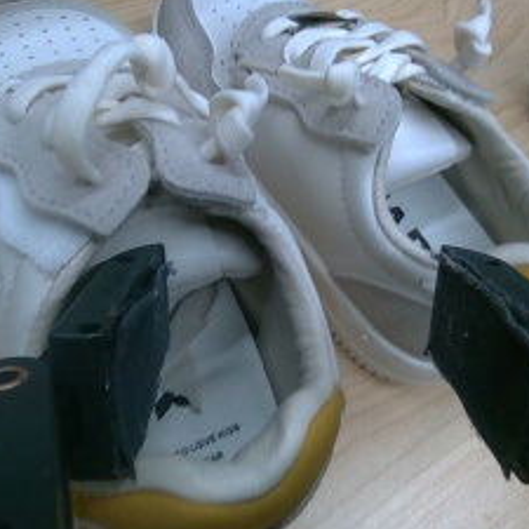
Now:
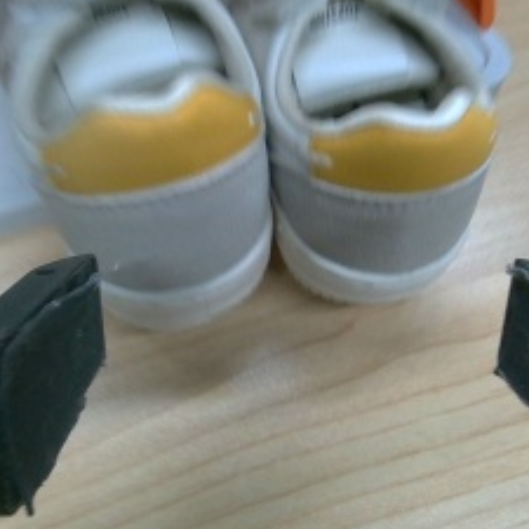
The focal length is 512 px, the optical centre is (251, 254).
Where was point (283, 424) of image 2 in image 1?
out of view
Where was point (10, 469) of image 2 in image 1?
on the gripper
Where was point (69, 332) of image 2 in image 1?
on the gripper
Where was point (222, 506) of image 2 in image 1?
out of view
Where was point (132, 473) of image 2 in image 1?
out of view
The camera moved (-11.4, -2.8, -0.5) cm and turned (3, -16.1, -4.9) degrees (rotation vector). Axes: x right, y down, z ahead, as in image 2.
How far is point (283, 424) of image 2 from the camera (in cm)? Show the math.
In image 1: out of view, so can't triangulate
Depth ≈ 15.5 cm
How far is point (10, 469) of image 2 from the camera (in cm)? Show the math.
In image 1: it moves with the camera, so can't triangulate
Depth ≈ 6.8 cm
